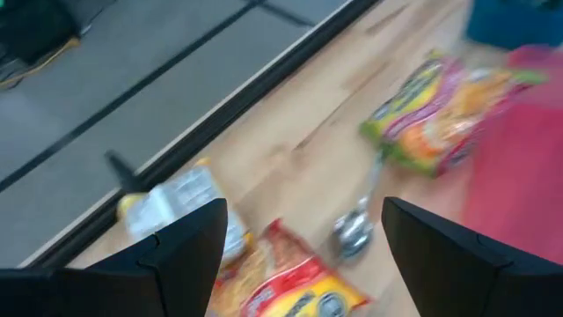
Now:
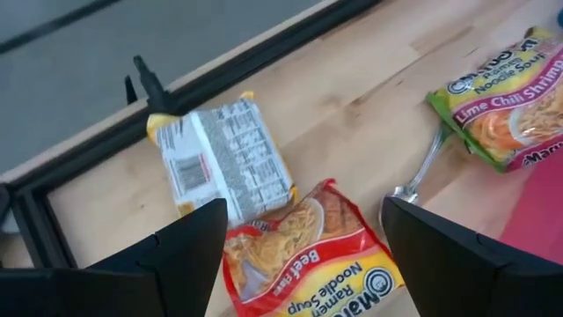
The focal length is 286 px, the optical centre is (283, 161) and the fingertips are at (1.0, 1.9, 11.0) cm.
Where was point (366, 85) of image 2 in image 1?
[307, 129]
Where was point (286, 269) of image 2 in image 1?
[243, 310]
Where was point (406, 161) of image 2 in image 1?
[354, 188]
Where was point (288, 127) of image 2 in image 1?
[243, 181]
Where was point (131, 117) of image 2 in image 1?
[107, 202]
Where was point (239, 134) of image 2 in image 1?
[194, 197]
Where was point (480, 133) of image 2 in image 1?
[407, 147]
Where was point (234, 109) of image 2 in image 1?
[189, 176]
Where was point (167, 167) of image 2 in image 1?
[135, 238]
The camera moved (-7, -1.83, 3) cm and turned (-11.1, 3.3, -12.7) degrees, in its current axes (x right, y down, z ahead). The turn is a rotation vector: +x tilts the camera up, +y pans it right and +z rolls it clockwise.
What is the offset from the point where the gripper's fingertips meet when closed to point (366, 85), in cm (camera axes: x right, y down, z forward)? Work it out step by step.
Same point in image 1: (307, 129)
Lens distortion: small
Corrected for the turn = (307, 129) rotated by (11.1, -3.3, 12.7) degrees = (304, 76)
Disparity in x = 304 - 366 = -62 px
Pixels from centre = 304 - 283 = 21 px
Depth = (focal length * move right - pixels from centre * move ahead) / disparity = (286 * (-7) - 21 * 3) / (-62) = (-2002 - 63) / (-62) = -2065 / (-62) = 33.3 cm
Right of the camera = (x - centre x) * depth / focal length = (366 - 283) * 33.3 / 286 = 9.7 cm
Down from the camera = (y - centre y) * depth / focal length = (85 - 161) * 33.3 / 286 = -8.8 cm
Offset = (right, down, depth) - fingertips = (9.7, -8.8, 33.3) - (1.0, 1.9, 11.0) = (8.7, -10.7, 22.3) cm
Between the fingers? no
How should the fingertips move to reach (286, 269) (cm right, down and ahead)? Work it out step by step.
Same point in image 1: (243, 310)
Lens distortion: small
Corrected for the turn = (243, 310) rotated by (11.1, -3.3, 12.7) degrees = (206, 234)
Disparity in x = 206 - 286 = -80 px
Pixels from centre = 206 - 283 = -77 px
Depth = (focal length * move right - pixels from centre * move ahead) / disparity = (286 * (-7) - (-77) * 3) / (-80) = (-2002 - (-231)) / (-80) = -1771 / (-80) = 22.1 cm
Right of the camera = (x - centre x) * depth / focal length = (286 - 283) * 22.1 / 286 = 0.2 cm
Down from the camera = (y - centre y) * depth / focal length = (269 - 161) * 22.1 / 286 = 8.3 cm
Offset = (right, down, depth) - fingertips = (0.2, 8.3, 22.1) - (1.0, 1.9, 11.0) = (-0.8, 6.4, 11.1) cm
Between the fingers? no
